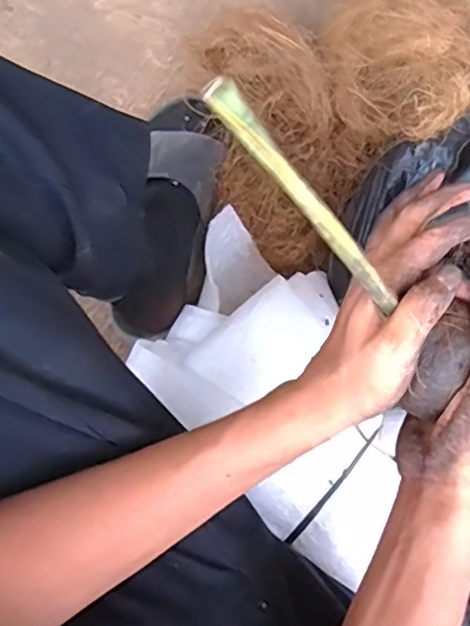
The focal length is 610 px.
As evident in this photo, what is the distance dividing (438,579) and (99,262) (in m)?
0.302

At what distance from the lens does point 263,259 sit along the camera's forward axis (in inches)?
23.55

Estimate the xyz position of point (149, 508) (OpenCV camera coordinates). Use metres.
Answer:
(-0.040, 0.096, 0.331)

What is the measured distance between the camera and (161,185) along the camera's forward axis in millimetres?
569

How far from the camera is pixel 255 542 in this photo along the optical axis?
0.410 m

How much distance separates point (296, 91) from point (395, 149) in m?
0.116

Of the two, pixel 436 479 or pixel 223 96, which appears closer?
pixel 223 96

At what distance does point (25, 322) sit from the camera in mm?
297

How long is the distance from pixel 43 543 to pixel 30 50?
55.9 centimetres

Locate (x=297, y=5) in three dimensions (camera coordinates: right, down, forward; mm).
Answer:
(75, -369, 694)

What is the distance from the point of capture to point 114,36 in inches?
27.93

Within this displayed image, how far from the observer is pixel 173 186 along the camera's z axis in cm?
57.3

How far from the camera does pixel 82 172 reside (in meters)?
0.433

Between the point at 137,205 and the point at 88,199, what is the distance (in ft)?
0.160

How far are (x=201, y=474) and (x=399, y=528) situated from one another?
109 millimetres

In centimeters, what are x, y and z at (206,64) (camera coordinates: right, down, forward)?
(-2.6, -24.2, 58.0)

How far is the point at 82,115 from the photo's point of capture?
1.407 ft

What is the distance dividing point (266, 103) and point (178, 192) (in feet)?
0.381

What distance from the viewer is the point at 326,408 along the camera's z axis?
1.065ft
